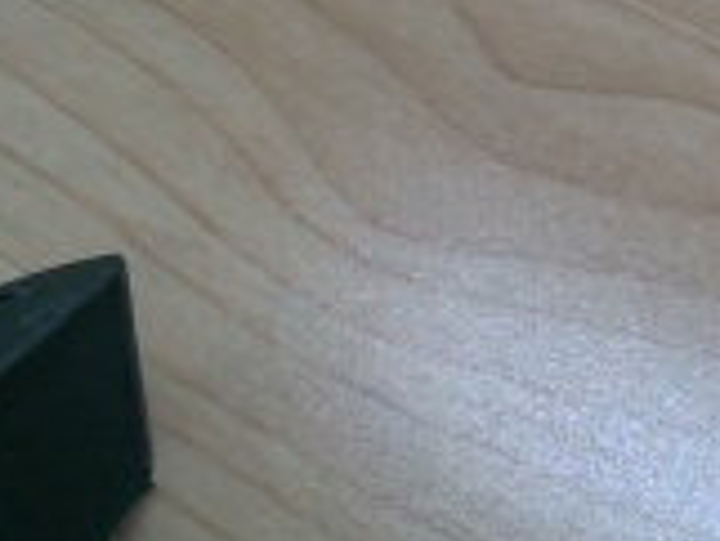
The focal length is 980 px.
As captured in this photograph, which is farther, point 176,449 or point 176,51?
point 176,51

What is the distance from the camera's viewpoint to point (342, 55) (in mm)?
120

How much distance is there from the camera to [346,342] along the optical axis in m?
0.10

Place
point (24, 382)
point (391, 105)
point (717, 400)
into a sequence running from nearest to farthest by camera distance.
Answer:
point (24, 382), point (717, 400), point (391, 105)

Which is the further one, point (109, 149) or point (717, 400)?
point (109, 149)

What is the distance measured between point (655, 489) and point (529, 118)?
0.04 m

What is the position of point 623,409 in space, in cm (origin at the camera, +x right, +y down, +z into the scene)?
(2.7, 1.4, 9.7)

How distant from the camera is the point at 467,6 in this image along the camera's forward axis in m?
0.12

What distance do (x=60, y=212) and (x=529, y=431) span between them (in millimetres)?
58

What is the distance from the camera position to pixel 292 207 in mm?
112

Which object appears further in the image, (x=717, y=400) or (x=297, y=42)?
(x=297, y=42)

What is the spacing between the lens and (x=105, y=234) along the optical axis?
0.376 feet

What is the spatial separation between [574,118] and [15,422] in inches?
2.68

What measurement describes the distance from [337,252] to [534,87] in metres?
0.03

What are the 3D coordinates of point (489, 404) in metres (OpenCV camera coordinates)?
(0.013, 0.014, 0.099)

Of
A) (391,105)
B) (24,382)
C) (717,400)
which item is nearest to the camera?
(24,382)

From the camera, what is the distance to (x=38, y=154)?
12.1 cm

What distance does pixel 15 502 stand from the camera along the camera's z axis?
0.07 metres

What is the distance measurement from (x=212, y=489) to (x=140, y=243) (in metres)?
0.03

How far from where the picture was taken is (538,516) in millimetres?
94

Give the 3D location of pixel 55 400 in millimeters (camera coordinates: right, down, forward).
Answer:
(-22, 9, 77)

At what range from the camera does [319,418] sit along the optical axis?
10.2 centimetres
